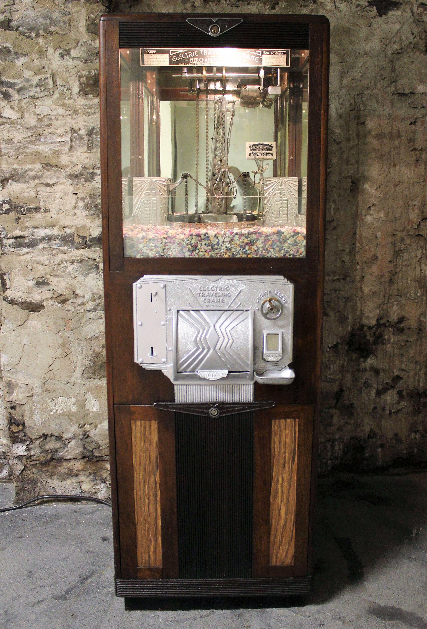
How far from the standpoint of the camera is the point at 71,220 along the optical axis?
2277 millimetres

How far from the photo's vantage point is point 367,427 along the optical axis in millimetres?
2584

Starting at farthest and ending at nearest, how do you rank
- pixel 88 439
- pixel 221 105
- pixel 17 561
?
1. pixel 88 439
2. pixel 17 561
3. pixel 221 105

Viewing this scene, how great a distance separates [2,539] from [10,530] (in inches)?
2.5

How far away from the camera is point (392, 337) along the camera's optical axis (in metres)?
2.52

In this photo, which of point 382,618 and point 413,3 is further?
point 413,3

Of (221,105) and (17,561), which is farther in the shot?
(17,561)

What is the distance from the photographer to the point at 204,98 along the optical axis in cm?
159

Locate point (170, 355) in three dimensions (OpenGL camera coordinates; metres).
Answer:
(-0.14, -0.14, -1.60)

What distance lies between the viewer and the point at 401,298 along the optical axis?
2488 mm

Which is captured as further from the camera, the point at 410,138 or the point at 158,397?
the point at 410,138

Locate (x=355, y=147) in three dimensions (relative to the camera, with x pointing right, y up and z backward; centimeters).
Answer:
(70, 82, -237)

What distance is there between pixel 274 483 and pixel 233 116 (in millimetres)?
1266

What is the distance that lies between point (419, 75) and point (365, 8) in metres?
0.41

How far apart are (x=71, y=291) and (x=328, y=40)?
59.7 inches

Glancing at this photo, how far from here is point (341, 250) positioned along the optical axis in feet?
7.97

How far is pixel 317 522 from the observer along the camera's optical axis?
7.50 feet

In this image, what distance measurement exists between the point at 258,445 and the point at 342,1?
2074 mm

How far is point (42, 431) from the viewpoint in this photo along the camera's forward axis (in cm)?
242

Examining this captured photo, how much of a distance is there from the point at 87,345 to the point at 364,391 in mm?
1449

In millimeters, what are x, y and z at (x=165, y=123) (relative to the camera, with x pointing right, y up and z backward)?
(-161, 640, -1611)

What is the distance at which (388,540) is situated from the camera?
215cm

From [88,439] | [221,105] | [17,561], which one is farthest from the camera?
[88,439]
